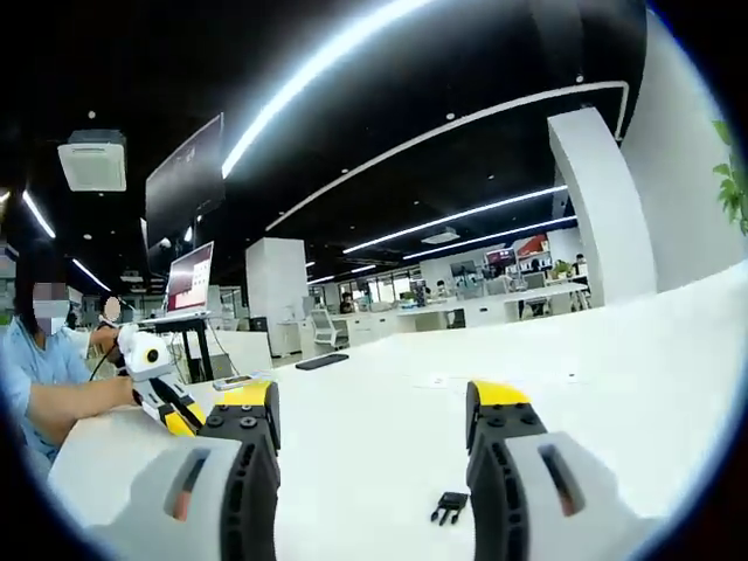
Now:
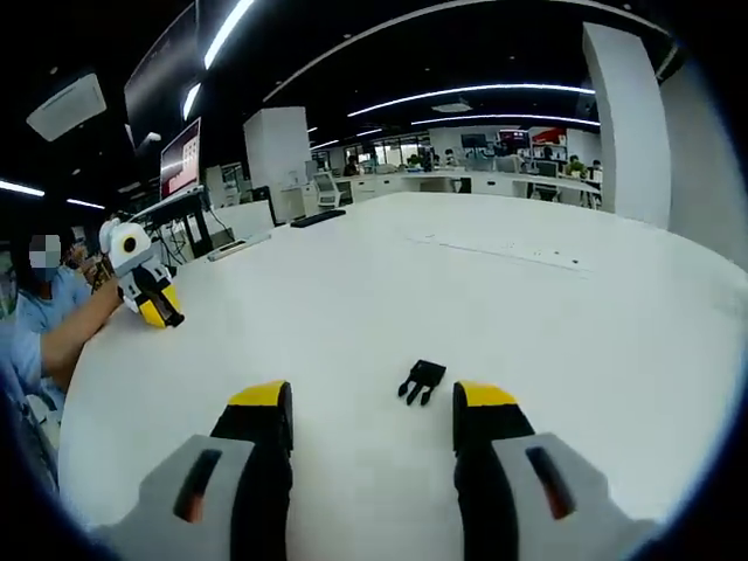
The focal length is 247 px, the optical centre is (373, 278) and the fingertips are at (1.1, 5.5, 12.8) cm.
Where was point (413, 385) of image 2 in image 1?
[442, 511]
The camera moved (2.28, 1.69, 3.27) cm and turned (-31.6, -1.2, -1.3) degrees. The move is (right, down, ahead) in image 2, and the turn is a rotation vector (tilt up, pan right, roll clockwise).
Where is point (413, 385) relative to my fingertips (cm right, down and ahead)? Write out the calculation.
Match in image 1: (442, 511)
Lens distortion: too large to triangulate
Depth by eye ≈ 13.5 cm
Right of the camera ≈ 2.3 cm
Down from the camera ≈ 6.3 cm
From the fingertips = (right, down, depth) - fingertips = (2.3, 6.3, 13.5) - (1.1, 5.5, 12.8) = (1.2, 0.8, 0.7) cm
Would closing now pinch that exact spot? maybe
